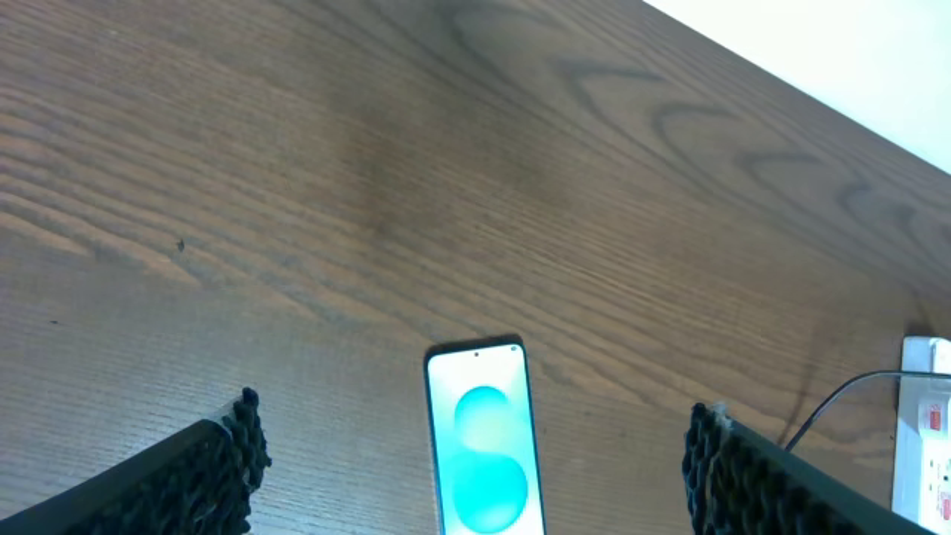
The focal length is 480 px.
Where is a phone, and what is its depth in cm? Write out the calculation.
Position in the image: (477, 369)
Edge pixels: (433, 443), (533, 433)
Apparent size = √((533 − 433)² + (443 − 433)²) = 100 px
Physical size ≈ 7.3 cm
Distance = focal length × physical size / apparent size = 480 × 7.3 / 100 = 35.0 cm
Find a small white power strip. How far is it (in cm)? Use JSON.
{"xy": [923, 439], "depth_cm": 46.5}
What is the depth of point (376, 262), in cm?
33.4
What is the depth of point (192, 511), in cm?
8.1
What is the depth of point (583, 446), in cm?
37.1
